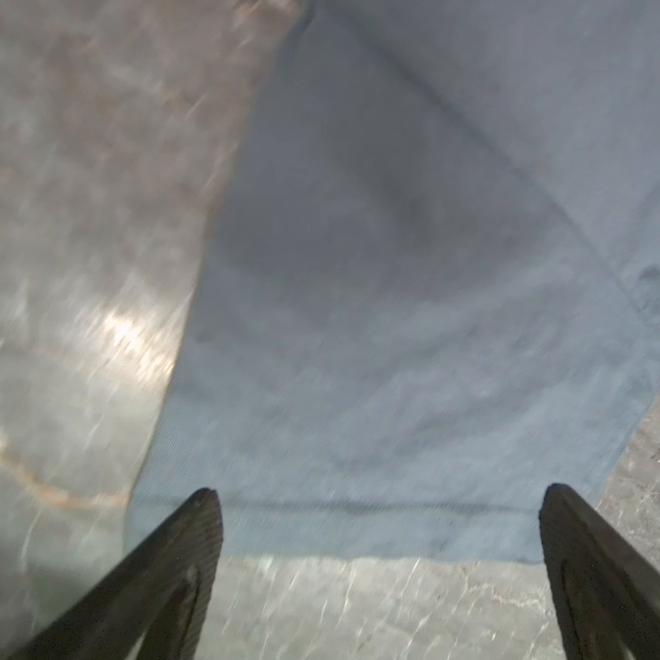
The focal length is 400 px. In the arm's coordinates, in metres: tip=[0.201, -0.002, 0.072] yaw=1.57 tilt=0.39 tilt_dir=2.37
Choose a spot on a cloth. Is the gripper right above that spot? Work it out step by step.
Cloth: pixel (585, 172)
Going straight down, the gripper lands at: (332, 397)
Gap right in the image ~ 0.107 m
Gap up in the image ~ 0.082 m
Image right, in the arm's axes = (cos(yaw), sin(yaw)) = (cos(1.57), sin(1.57)) = (0.001, 1.000)
Image up, in the arm's axes = (-sin(yaw), cos(yaw)) = (-1.000, 0.001)
Move = gap right * image right + gap up * image up = 0.107 * (0.001, 1.000) + 0.082 * (-1.000, 0.001) = (-0.082, 0.107) m
Goal = tip + move = (0.201, -0.002) + (-0.082, 0.107) = (0.119, 0.105) m
Length of the move = sqrt((-0.082)**2 + 0.107**2) = 0.135 m
Lined up (within 0.02 m)? 0.135 >= 0.02, so no
